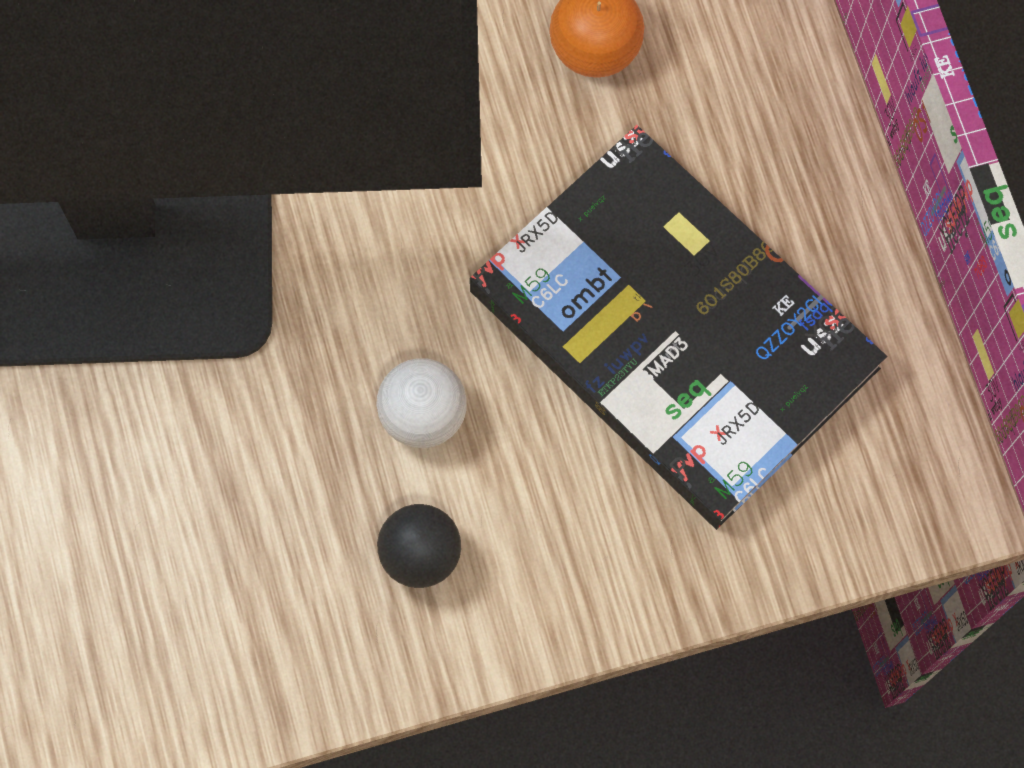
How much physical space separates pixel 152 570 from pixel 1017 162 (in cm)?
116.8

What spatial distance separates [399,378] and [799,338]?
0.280 meters

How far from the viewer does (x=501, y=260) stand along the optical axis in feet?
5.004

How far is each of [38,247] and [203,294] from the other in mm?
124

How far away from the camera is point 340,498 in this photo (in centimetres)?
150.4

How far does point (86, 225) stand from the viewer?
1.524 metres

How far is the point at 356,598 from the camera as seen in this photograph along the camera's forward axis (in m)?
1.483

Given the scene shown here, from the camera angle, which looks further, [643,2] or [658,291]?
[643,2]

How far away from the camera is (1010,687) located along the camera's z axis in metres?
2.119

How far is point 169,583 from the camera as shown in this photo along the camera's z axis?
1.486 metres

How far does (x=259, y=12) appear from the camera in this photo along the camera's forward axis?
120.4 centimetres

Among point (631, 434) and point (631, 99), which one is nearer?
point (631, 434)

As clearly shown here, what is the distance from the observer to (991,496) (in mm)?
1506

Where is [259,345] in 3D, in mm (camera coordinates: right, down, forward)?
(-177, -27, 1528)

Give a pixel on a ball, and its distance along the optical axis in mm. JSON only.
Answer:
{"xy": [421, 403], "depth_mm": 1461}

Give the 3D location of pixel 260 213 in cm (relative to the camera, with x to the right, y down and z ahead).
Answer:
(-18.0, -12.2, 155.5)

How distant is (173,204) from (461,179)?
23.8cm
